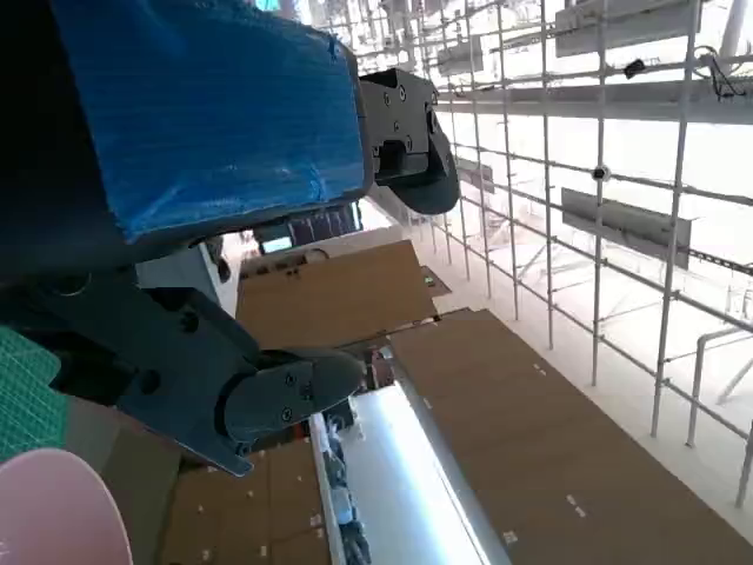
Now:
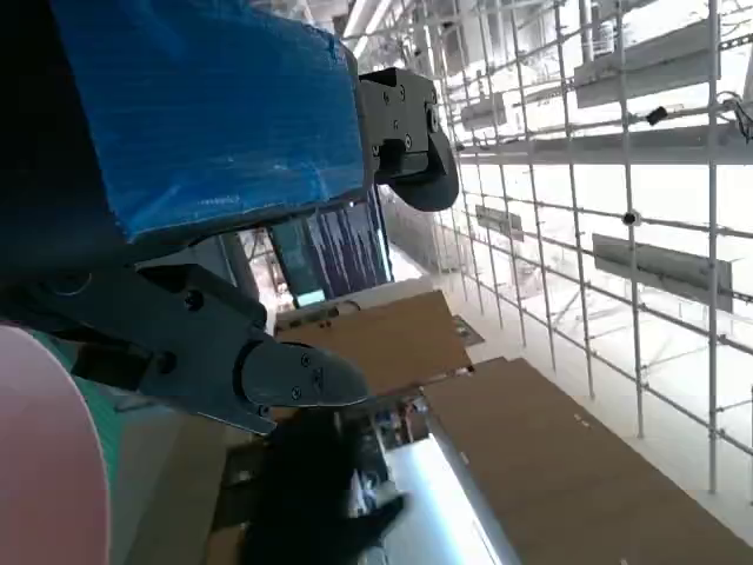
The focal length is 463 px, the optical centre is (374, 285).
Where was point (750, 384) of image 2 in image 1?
[696, 337]
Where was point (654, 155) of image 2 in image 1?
[628, 110]
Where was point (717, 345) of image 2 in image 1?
[670, 300]
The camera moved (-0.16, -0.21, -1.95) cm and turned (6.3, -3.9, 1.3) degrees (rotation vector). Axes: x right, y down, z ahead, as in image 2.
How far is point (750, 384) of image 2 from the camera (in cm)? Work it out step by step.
In image 1: (696, 337)
Lens distortion: small
Corrected for the turn = (696, 337) rotated by (-6.3, 3.9, -1.3) degrees = (754, 385)
Parallax in x = 754 − 750 = 4 px, too small to triangulate
Depth ≈ 234.0 cm
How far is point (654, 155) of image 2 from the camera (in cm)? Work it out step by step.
In image 1: (628, 110)
Lens distortion: small
Corrected for the turn = (628, 110) rotated by (-6.3, 3.9, -1.3) degrees = (657, 154)
Parallax in x = 657 − 654 = 3 px, too small to triangulate
Depth ≈ 258.8 cm
